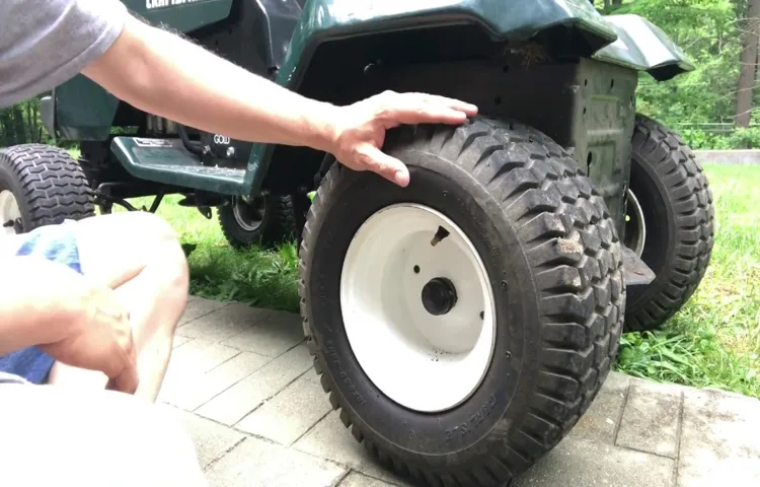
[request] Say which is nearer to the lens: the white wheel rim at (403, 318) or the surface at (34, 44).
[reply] surface at (34, 44)
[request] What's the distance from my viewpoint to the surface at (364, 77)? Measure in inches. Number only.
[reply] 62.7
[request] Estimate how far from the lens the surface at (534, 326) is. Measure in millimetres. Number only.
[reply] 1237
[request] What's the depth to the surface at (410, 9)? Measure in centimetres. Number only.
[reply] 130.9
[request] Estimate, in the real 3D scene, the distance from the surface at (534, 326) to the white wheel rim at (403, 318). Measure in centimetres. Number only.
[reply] 32.6
